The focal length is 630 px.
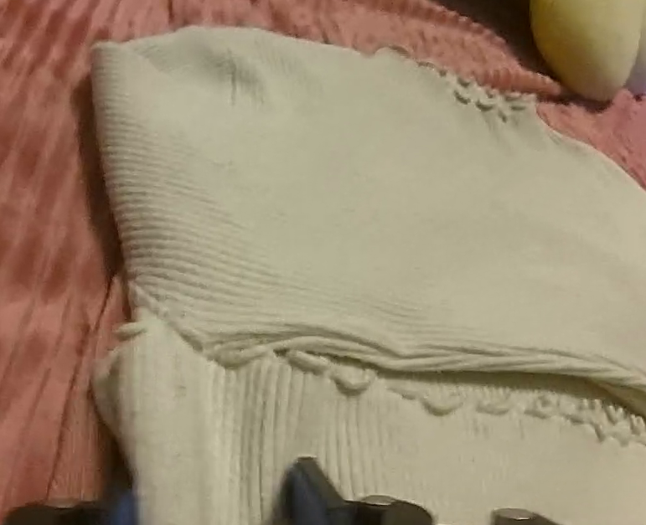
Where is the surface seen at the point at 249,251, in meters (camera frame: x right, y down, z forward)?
(-0.026, -0.004, 0.217)

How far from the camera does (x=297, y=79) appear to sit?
0.304 m

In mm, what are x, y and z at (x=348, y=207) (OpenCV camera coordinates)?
(11, -23, 258)

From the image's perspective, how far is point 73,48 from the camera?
0.893 feet

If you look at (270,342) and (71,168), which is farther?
(71,168)

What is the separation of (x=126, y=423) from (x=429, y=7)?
0.440 metres

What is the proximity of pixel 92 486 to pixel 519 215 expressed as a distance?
25.2cm

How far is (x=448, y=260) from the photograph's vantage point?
0.870 ft

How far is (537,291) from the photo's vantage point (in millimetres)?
280

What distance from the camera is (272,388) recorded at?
185mm

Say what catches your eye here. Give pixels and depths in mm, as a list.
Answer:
- sweater (381,239): 254 mm

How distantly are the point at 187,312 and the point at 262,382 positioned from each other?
0.032 meters

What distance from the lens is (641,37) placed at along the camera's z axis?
567 mm

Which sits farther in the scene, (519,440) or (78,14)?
(78,14)

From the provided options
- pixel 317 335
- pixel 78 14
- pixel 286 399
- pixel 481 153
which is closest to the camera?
pixel 286 399

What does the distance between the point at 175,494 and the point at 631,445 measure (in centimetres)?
20.4

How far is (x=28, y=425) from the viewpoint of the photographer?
0.152 meters

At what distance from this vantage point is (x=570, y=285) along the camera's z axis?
0.298m
